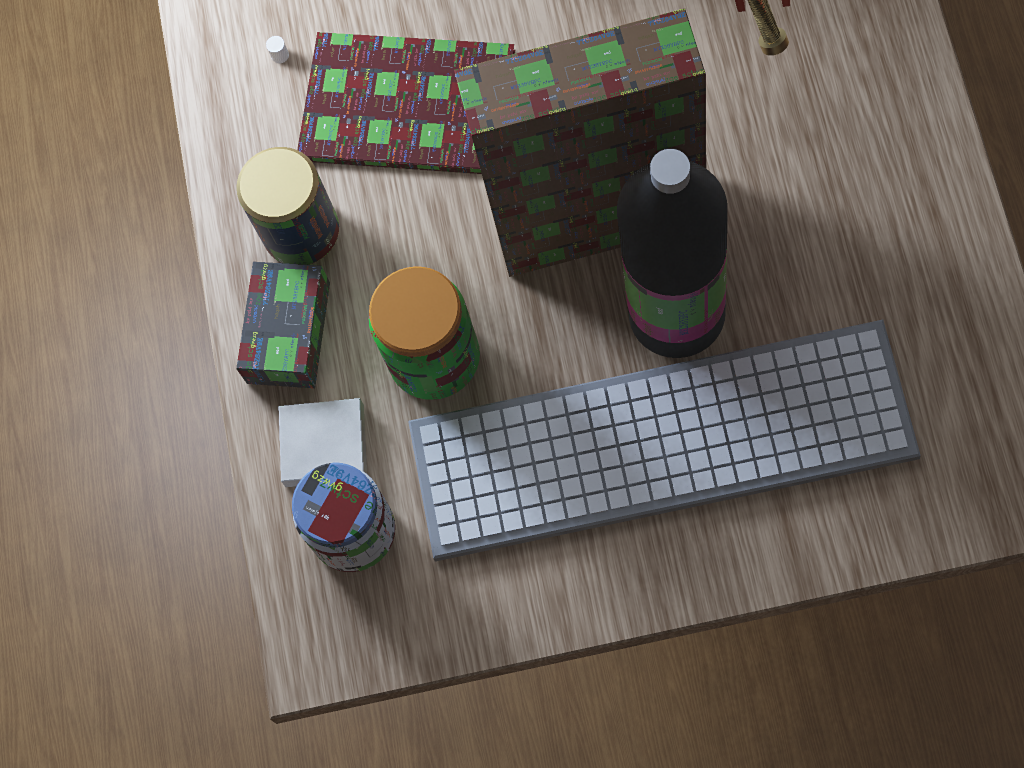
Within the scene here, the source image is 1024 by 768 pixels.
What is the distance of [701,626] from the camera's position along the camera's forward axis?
5.435 feet

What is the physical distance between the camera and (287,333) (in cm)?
172.9

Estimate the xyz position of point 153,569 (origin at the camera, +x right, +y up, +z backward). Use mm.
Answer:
(-465, -240, -2487)

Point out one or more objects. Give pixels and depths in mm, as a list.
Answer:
- cap (277,49): 1847 mm
- bottle (674,254): 1508 mm

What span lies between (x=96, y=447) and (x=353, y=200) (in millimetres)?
878

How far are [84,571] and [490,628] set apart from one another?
3.237ft

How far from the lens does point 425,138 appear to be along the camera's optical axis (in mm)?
1813

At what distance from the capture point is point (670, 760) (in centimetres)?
234.4

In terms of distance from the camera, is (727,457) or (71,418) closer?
(727,457)

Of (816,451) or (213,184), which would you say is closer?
(816,451)

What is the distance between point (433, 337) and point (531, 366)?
0.479 ft

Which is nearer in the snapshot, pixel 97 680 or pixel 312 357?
pixel 312 357

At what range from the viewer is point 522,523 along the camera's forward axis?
168.1cm

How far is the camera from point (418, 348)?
1.623 metres

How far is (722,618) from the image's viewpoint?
1652mm

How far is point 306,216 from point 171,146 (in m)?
1.034

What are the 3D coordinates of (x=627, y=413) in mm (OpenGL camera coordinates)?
(102, -26, -1701)

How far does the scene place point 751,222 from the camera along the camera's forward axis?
1.766 meters
